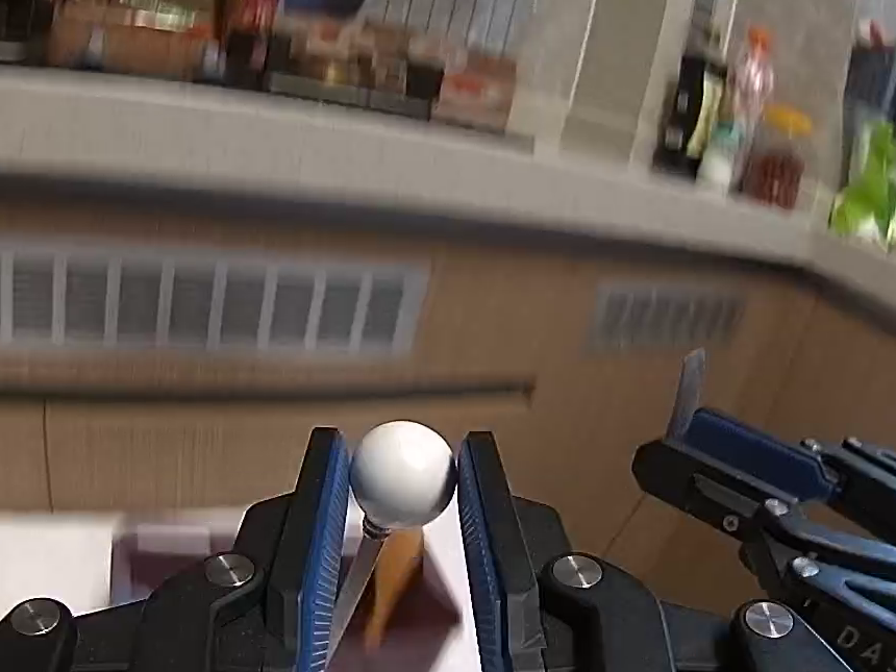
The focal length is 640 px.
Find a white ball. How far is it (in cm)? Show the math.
Location: (404, 464)
Opposite edges: (397, 421), (406, 527)
Size in the image = sqrt((406 - 397)**2 + (527 - 421)**2) = 106 px
Actual size ~ 2.1 cm
Depth = focal length * actual size / size in the image = 640 * 2.1 / 106 = 12.7 cm
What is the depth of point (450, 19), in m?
1.04
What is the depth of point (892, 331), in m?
0.62
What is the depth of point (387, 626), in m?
0.36
